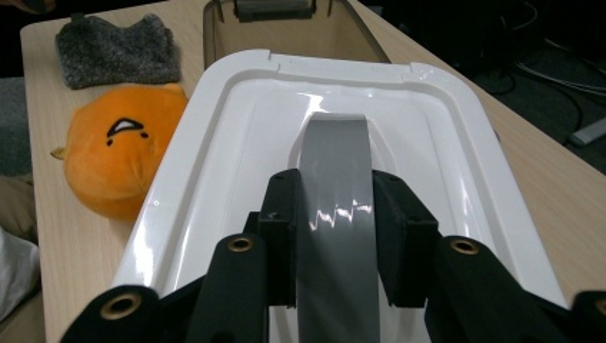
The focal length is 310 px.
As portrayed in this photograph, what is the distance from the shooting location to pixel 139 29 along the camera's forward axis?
0.462 meters

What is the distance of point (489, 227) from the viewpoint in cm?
14.6

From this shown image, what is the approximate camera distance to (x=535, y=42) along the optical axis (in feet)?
5.669

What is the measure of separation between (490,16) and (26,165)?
2.047m

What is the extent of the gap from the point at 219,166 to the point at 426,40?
6.124 ft

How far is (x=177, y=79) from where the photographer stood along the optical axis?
0.449 metres

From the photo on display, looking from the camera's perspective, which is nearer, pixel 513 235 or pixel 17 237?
pixel 513 235

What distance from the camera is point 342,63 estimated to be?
211mm

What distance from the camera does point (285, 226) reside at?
70 millimetres

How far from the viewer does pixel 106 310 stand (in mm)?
54

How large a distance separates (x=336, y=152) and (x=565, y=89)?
2179 mm

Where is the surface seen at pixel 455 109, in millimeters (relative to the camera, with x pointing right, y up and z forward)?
(95, 39, 193)

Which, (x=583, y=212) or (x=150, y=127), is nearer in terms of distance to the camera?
(x=150, y=127)

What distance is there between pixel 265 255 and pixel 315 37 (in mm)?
389

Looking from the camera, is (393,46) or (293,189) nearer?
(293,189)

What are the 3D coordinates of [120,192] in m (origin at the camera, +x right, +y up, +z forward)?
(-0.143, -0.016, 0.243)

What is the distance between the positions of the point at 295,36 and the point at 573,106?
187.1cm

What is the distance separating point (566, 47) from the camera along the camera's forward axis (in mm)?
1864

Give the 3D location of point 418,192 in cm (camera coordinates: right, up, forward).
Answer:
(6.1, -1.1, 16.4)

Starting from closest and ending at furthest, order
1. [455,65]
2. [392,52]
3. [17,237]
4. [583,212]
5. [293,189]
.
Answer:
[293,189] → [583,212] → [17,237] → [392,52] → [455,65]

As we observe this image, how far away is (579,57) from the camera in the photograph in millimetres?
1866

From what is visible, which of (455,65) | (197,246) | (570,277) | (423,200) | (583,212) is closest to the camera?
(197,246)

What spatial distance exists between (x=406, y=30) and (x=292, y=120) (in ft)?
6.062
